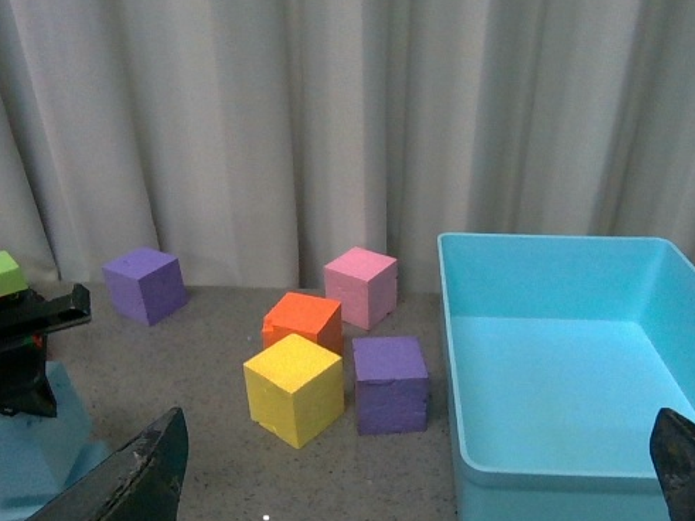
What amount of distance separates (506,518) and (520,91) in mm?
472

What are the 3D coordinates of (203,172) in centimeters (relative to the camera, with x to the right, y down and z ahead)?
(-16.7, -10.2, 66.4)

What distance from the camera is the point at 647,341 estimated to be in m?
0.58

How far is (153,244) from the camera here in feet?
2.35

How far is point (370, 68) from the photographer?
1.932ft

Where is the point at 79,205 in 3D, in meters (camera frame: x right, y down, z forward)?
(-0.311, -0.063, 0.667)

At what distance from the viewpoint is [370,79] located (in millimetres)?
594

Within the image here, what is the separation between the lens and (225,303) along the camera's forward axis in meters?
0.68

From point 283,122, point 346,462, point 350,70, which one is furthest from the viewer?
point 283,122

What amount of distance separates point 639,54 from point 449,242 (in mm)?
273

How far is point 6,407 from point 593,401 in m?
0.46

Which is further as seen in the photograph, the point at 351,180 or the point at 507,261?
the point at 351,180

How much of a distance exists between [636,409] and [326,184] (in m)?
0.41

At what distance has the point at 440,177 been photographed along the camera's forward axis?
26.19 inches

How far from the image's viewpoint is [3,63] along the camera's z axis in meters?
0.63

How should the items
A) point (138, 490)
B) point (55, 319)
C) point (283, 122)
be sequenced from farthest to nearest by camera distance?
point (283, 122), point (55, 319), point (138, 490)

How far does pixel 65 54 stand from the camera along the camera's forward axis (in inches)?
22.96

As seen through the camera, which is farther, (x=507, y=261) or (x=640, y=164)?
(x=640, y=164)

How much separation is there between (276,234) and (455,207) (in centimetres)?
21.6

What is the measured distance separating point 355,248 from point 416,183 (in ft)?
0.36

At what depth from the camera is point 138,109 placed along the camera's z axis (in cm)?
65.2

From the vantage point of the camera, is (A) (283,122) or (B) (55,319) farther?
(A) (283,122)

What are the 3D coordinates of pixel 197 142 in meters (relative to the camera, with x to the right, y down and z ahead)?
(-0.168, -0.132, 0.647)
